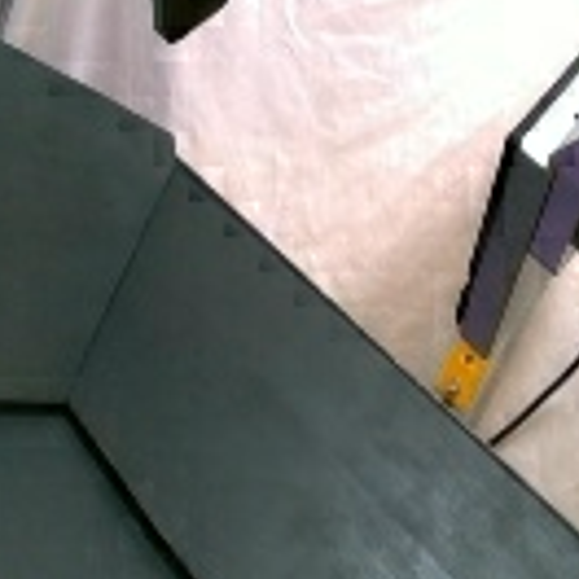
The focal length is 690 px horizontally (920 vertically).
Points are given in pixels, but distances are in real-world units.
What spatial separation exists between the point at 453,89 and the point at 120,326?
0.345 metres

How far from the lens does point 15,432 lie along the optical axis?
0.469 meters

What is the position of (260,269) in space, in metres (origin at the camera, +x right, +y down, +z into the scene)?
(-0.025, -0.013, 0.592)

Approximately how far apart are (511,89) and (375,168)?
13.5 cm

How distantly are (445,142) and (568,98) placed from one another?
549 millimetres

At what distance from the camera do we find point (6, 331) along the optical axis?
1.574 ft

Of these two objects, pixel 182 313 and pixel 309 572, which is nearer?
pixel 309 572

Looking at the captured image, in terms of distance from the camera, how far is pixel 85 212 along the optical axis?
559mm

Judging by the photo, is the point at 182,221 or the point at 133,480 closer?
the point at 133,480

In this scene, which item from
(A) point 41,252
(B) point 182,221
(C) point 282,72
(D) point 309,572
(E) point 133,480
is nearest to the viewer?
(D) point 309,572

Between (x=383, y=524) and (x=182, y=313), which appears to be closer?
(x=383, y=524)

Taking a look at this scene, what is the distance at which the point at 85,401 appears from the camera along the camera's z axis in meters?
0.518

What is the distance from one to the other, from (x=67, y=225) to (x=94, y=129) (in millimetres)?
76

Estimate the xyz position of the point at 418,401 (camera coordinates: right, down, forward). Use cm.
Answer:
(9.7, 6.3, 52.0)

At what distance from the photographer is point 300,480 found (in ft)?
1.588

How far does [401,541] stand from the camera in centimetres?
46.0

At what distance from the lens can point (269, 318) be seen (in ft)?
1.843

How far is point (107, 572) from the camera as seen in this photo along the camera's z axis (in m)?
0.419

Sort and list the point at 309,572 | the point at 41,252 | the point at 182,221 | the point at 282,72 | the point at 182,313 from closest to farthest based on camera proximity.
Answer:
the point at 309,572
the point at 41,252
the point at 182,313
the point at 182,221
the point at 282,72

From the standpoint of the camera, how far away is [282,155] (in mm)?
718

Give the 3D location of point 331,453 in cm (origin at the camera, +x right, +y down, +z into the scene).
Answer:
(3.0, 8.8, 49.5)

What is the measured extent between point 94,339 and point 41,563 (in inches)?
7.09

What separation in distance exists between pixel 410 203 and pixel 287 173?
0.139 meters
